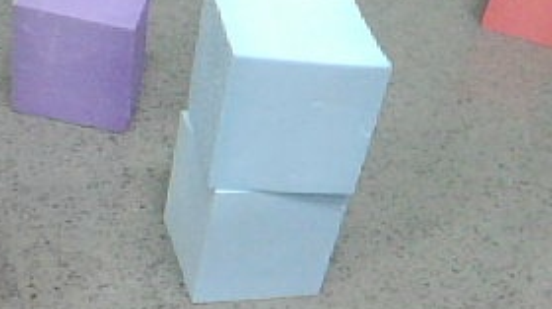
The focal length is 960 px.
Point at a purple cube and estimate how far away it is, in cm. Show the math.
Location: (79, 14)
Edge pixels: (14, 29), (144, 55)
Span in pixels = sqrt((144 - 14)^2 + (55 - 29)^2) = 133 px
Physical span: about 6.3 cm
Depth = focal length * physical span / span in pixels = 960 * 6.3 / 133 = 45.5 cm
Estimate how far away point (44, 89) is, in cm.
49.0
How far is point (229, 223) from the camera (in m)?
0.393
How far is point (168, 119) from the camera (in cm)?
52.5
